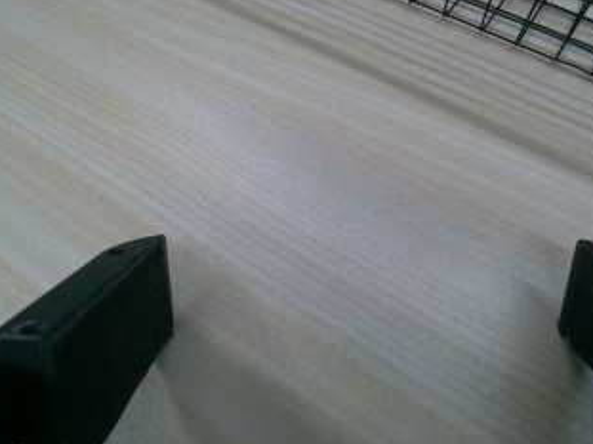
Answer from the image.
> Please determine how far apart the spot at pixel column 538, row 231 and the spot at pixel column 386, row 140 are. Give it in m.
The distance from the spot at pixel column 538, row 231 to the spot at pixel column 386, row 140 is 0.050 m.
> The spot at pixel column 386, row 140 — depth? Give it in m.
The spot at pixel column 386, row 140 has a depth from the camera of 0.124 m.
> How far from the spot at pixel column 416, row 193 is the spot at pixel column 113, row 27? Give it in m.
The spot at pixel column 113, row 27 and the spot at pixel column 416, row 193 are 0.122 m apart.
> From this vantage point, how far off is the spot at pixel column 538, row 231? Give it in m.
The spot at pixel column 538, row 231 sits 0.108 m from the camera.
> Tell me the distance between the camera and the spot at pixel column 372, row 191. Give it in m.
Measured from the camera, the spot at pixel column 372, row 191 is 0.116 m away.
